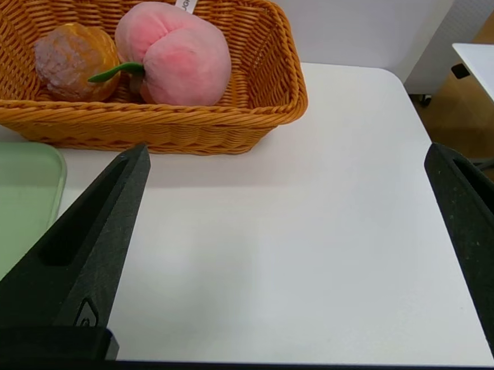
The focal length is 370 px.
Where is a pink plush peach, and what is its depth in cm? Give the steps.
Position in the image: (168, 41)
Opposite edges: (118, 53), (229, 53)
Apparent span = 229 - 118 = 111 px
True span: about 10.4 cm
Distance = focal length * true span / apparent span = 370 * 10.4 / 111 = 34.7 cm
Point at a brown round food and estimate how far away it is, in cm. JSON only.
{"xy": [76, 52], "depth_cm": 32.2}
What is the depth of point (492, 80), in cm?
103.5
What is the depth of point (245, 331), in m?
0.279
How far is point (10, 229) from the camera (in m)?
0.299
